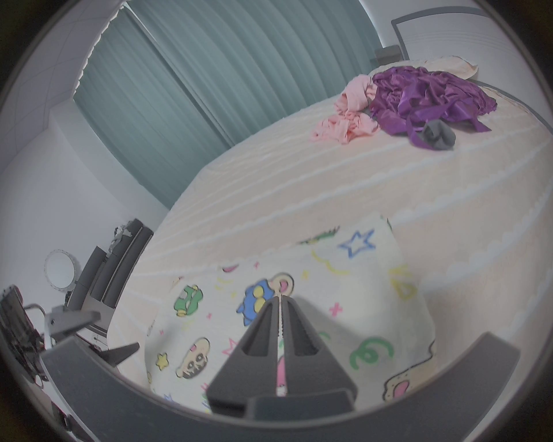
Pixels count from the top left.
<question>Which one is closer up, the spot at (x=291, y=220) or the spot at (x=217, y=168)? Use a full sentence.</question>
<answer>Of the spot at (x=291, y=220) and the spot at (x=217, y=168), the camera is closer to the spot at (x=291, y=220).</answer>
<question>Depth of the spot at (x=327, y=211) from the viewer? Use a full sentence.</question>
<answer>Measured from the camera, the spot at (x=327, y=211) is 196 mm away.</answer>
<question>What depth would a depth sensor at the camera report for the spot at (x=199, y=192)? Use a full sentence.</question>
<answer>Measured from the camera, the spot at (x=199, y=192) is 661 mm away.</answer>
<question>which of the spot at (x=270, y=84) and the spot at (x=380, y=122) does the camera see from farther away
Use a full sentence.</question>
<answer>Between the spot at (x=270, y=84) and the spot at (x=380, y=122), the one lying at greater depth is the spot at (x=270, y=84).</answer>
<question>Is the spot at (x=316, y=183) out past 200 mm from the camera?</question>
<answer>yes</answer>
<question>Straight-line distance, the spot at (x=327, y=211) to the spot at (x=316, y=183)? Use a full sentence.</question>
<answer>The spot at (x=327, y=211) and the spot at (x=316, y=183) are 74 mm apart.</answer>
